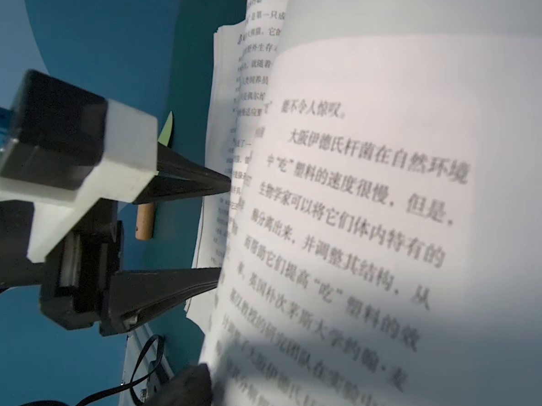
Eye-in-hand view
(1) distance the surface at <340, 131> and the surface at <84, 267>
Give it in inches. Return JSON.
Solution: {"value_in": 7.5}
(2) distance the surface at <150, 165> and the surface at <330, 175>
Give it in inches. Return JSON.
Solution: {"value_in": 4.1}
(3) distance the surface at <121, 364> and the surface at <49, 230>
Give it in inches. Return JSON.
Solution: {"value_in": 21.1}
